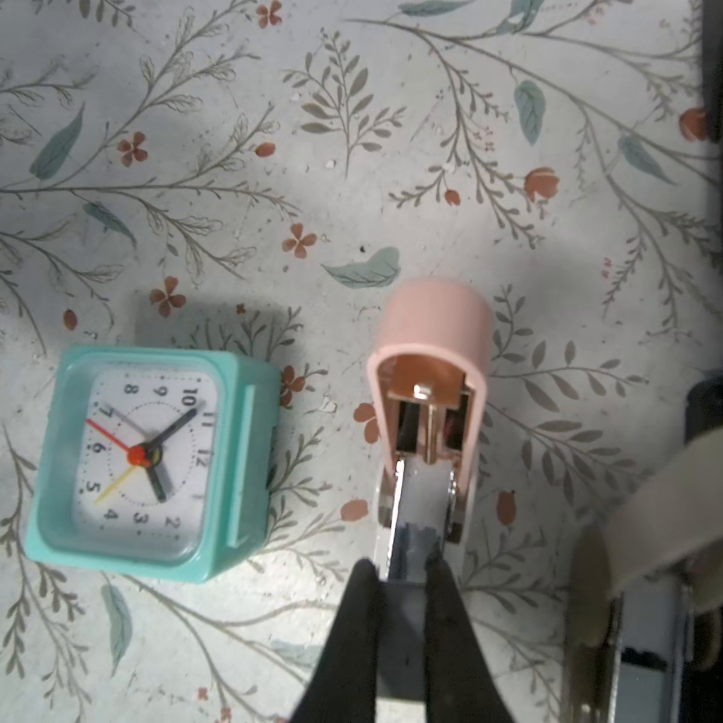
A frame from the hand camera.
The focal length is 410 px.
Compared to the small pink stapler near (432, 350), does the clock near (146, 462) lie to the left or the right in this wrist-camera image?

left

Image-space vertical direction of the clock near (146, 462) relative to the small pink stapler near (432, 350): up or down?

down

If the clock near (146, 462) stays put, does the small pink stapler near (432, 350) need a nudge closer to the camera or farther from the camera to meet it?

farther

